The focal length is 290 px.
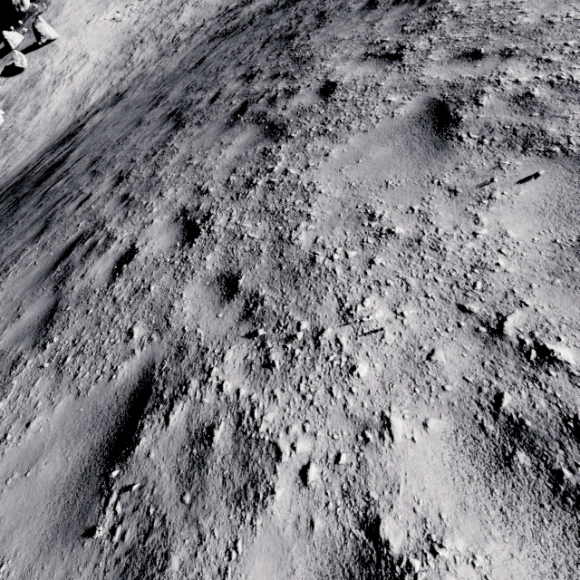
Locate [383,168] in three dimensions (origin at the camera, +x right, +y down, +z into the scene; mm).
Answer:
(951, -1235, 2939)

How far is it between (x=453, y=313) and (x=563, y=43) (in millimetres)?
3528

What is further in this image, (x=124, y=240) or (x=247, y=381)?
(x=124, y=240)

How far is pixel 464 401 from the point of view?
1.57m

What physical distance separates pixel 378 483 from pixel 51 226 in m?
8.07

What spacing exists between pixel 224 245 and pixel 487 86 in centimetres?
330

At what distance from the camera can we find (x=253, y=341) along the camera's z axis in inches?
89.1

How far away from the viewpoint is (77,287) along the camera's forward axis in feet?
12.9

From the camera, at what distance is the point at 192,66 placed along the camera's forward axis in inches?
534

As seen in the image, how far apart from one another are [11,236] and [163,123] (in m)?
5.12

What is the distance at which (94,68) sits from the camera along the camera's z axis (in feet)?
105

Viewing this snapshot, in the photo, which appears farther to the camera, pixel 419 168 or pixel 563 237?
pixel 419 168

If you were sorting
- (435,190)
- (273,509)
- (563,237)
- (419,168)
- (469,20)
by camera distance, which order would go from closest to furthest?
(273,509) < (563,237) < (435,190) < (419,168) < (469,20)

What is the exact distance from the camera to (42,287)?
14.6ft

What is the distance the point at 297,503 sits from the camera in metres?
1.54

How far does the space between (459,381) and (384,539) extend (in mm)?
869

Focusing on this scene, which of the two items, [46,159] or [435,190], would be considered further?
[46,159]

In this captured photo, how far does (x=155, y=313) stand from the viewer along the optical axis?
2939 millimetres

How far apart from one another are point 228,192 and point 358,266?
2394mm

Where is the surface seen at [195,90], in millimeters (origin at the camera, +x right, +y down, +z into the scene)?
(-3072, -6481, 9406)

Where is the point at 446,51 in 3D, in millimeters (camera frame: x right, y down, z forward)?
(2123, -3242, 3938)

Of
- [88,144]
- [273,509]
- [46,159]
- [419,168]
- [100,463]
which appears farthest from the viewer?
[46,159]

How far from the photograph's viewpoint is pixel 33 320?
388cm
